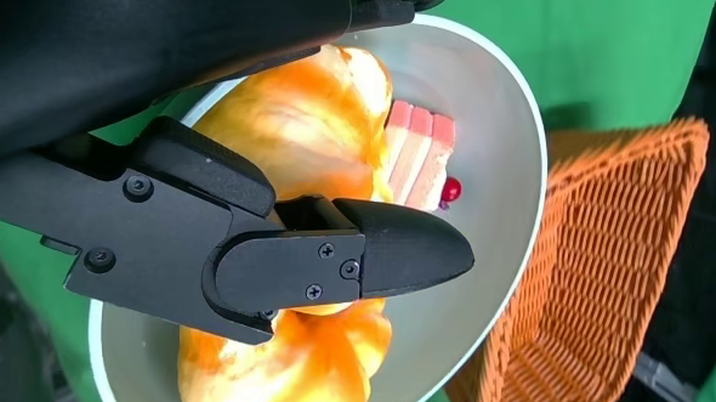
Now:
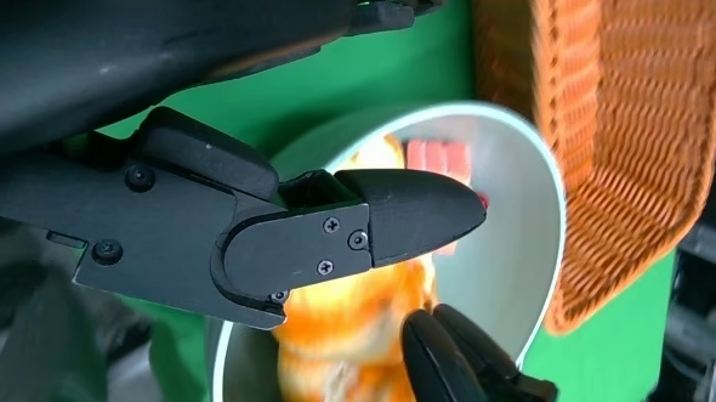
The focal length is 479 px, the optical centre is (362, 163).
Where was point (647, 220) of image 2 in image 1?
[575, 390]
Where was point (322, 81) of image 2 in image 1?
hidden
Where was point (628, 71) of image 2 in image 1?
[580, 263]
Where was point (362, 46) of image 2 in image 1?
hidden
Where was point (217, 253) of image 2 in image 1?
on the gripper
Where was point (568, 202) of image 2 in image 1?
[511, 360]
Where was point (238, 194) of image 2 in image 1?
on the gripper
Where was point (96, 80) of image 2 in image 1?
on the gripper
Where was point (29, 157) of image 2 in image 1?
on the gripper
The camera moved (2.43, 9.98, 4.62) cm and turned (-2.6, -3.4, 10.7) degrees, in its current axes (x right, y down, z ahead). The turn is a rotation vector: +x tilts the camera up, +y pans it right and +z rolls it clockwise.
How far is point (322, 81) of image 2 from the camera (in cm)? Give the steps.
Same point in image 1: hidden, so can't triangulate
Estimated depth ≈ 26.2 cm
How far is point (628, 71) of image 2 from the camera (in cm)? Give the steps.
Same point in image 1: (580, 263)
Lens distortion: small
Corrected for the turn = (580, 263) rotated by (2.6, 3.4, -10.7) degrees = (627, 198)
Disparity in y = 198 - 71 = 127 px
Pixels from centre = 198 - 163 = 35 px
Depth = (focal length * move down - pixels from centre * move ahead) / disparity = (479 * 9.98 - 35 * 4.62) / 127 = (4780.42 - 161.7) / 127 = 4618.72 / 127 = 36.4 cm
